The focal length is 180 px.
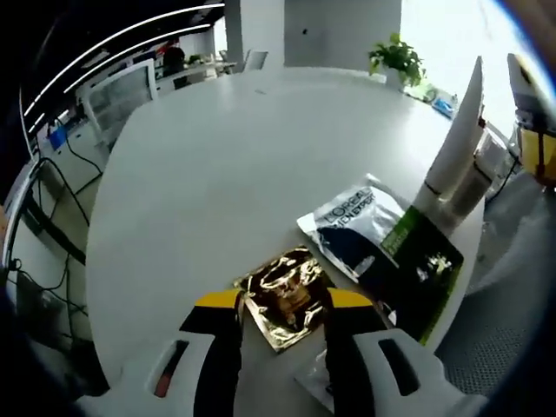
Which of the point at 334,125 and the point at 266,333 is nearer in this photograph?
the point at 266,333

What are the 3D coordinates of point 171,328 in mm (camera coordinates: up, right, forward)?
(-92, -84, 99)

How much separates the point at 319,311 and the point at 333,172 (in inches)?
6.01

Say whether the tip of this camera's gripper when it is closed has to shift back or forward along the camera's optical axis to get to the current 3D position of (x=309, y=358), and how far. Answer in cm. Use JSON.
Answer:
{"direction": "back", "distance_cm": 3.3}

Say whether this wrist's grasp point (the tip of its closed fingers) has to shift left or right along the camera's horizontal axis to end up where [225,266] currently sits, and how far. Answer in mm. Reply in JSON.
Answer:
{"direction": "left", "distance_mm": 42}

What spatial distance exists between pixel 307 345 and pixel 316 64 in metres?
3.45

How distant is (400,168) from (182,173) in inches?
11.70

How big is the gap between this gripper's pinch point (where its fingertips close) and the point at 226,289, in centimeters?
4.0

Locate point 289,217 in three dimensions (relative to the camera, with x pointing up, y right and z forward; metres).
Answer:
(-0.008, 0.007, 0.167)

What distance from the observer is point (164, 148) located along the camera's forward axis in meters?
0.27

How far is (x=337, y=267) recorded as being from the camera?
133 millimetres

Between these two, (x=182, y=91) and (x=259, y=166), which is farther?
(x=182, y=91)

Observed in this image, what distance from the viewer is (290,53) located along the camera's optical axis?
2.54 m

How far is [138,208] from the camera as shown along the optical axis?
0.580 feet

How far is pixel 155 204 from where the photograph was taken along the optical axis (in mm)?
180

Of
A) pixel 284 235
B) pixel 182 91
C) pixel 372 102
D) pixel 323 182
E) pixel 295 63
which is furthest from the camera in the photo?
pixel 295 63

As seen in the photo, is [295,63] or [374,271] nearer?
[374,271]

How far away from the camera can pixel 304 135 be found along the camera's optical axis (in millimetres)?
269

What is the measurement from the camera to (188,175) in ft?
0.69

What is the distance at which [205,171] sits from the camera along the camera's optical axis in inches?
8.41

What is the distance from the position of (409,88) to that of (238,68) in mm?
2219

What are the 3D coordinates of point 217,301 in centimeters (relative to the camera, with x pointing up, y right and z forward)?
(-4.9, -3.4, 8.5)

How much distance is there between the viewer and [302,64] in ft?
8.37

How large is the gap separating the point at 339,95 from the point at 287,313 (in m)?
0.56

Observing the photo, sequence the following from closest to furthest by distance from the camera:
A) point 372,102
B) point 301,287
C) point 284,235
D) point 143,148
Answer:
point 301,287 < point 284,235 < point 143,148 < point 372,102

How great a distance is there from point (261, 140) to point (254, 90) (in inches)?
13.42

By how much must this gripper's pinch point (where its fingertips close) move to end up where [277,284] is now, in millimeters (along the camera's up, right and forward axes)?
(-4, 0, 1)
